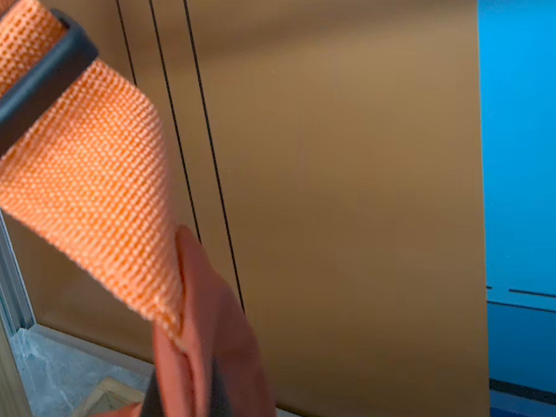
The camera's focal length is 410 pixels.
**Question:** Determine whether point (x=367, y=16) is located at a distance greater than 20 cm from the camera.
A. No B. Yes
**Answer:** B

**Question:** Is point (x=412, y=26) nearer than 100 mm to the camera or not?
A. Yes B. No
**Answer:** B

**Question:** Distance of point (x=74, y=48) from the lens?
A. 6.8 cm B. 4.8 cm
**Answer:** A

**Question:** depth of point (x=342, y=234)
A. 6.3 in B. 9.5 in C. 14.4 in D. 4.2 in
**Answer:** C

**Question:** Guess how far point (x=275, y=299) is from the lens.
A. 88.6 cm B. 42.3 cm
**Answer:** B

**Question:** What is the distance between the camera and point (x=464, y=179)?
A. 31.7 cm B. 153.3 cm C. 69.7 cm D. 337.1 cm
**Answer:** A

